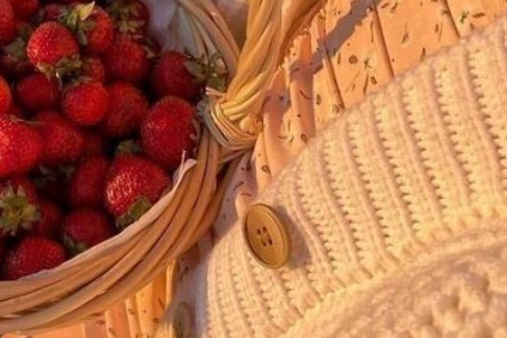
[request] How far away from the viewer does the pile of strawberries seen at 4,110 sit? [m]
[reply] 0.755 m.
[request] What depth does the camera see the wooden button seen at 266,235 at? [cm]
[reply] 62.8 cm.
